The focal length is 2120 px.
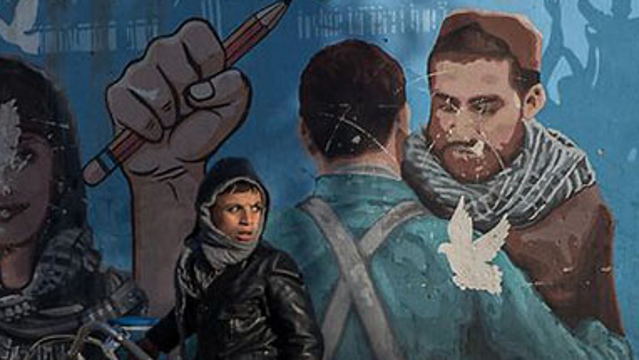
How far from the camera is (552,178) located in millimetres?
13049

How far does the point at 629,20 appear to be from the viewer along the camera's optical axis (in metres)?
13.0

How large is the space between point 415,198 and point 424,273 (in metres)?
0.47

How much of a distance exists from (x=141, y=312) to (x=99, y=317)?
273 millimetres

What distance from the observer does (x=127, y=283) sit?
13599mm

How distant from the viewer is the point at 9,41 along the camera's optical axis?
13.8m

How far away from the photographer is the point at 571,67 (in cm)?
1305

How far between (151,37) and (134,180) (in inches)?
36.1

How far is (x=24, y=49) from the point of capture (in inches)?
542

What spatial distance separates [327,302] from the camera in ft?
43.7

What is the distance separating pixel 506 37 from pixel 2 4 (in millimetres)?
3299

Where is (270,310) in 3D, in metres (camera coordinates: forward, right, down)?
(6.43, -0.15, 0.40)

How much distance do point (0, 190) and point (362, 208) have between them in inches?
95.3

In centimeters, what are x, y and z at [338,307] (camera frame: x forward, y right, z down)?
(1330, 12, 80)

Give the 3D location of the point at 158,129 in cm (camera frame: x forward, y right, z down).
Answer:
(1354, -103, -32)

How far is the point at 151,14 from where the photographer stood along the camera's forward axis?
44.6 ft

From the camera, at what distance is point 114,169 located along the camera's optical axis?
13620mm

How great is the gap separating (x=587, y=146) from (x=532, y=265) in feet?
2.62
